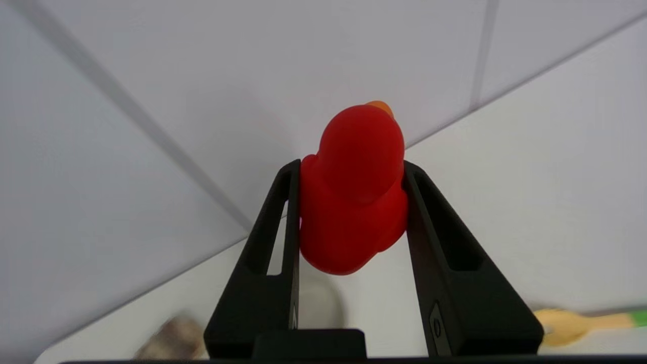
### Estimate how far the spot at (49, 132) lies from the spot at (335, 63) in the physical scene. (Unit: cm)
Straight line: 27.4 centimeters.

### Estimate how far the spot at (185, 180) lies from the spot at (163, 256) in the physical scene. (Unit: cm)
Straight line: 15.3 centimeters.

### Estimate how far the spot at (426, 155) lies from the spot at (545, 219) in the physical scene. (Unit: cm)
Straight line: 18.2 centimeters.

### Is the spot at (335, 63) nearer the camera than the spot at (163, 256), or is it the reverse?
It looks like the spot at (335, 63) is nearer.

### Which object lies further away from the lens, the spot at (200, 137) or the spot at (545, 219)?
That would be the spot at (545, 219).

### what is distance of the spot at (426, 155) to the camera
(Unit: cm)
Its depth is about 51.4 centimeters.

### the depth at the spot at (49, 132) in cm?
Estimated at 27.9 centimeters.

